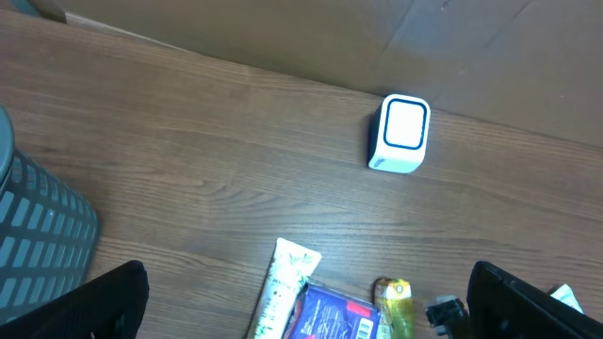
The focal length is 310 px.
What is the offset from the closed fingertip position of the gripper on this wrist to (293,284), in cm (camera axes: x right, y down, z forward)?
(-1.3, 14.1, 36.8)

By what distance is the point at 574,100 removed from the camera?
55.6cm

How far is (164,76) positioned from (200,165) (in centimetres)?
20.0

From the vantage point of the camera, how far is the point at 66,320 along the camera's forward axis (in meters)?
0.065

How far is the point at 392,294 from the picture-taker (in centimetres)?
45.9

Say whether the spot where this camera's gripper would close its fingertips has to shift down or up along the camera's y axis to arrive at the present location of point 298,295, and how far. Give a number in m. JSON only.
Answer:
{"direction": "down", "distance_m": 0.154}

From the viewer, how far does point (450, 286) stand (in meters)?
0.531

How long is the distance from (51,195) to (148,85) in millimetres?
309

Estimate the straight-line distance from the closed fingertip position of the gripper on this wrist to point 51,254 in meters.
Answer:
0.386

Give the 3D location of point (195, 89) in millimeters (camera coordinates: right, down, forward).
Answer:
(-208, -154, 591)

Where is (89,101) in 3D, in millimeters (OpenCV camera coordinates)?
(-392, -125, 556)

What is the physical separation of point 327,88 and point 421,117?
0.199 metres

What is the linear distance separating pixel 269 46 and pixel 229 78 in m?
0.102

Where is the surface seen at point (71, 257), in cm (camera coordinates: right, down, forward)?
(-30.2, 11.5, 39.5)

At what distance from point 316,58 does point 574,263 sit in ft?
2.068

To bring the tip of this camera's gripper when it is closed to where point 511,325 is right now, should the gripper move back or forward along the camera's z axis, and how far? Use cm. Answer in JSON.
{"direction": "back", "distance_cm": 2.5}

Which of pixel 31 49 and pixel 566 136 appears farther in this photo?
pixel 566 136

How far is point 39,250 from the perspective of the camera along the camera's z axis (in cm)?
32.2

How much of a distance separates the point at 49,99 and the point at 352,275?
2.045 feet

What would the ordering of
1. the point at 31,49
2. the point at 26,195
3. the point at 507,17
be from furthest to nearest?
the point at 31,49, the point at 507,17, the point at 26,195

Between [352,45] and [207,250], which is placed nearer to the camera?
[207,250]

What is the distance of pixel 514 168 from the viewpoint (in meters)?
0.629

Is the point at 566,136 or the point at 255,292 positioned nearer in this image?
the point at 255,292

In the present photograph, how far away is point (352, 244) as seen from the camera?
533 millimetres

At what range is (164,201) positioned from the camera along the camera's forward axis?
515 mm

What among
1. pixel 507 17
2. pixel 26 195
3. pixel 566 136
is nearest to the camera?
pixel 26 195

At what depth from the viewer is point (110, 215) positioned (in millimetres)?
496
